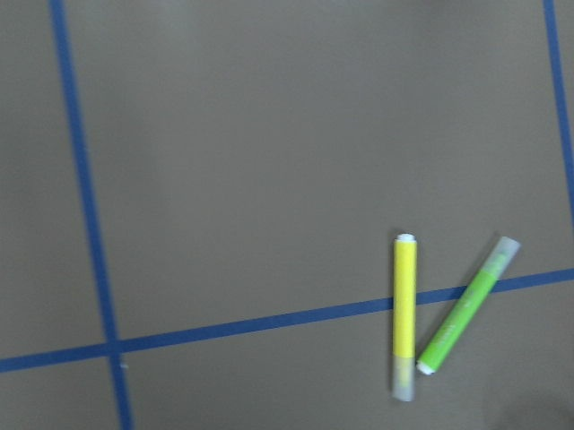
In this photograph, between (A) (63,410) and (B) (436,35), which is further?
(B) (436,35)

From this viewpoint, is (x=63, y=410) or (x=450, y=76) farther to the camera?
(x=450, y=76)

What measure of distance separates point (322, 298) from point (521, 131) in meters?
0.232

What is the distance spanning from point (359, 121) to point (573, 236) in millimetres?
223

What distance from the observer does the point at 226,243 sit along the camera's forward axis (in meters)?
0.346

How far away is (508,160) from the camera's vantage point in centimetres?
37.1

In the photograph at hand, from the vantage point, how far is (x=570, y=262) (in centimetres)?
37.7

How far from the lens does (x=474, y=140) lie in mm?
367

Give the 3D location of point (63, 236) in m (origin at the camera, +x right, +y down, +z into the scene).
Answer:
(-0.179, 0.016, 0.332)

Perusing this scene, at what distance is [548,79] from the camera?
1.228ft

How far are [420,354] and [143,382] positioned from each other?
234mm

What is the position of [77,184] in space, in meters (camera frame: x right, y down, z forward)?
(-0.168, -0.026, 0.333)

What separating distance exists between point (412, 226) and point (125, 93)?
0.866ft

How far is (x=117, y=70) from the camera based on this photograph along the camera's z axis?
1.102 feet

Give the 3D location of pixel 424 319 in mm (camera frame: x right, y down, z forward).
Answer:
(120, 90, 363)

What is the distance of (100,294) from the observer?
0.335 m

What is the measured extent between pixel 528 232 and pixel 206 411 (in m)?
0.320

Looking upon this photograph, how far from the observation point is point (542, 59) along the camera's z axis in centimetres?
37.3

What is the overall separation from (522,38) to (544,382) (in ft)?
1.020

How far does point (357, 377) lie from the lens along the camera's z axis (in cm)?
35.7
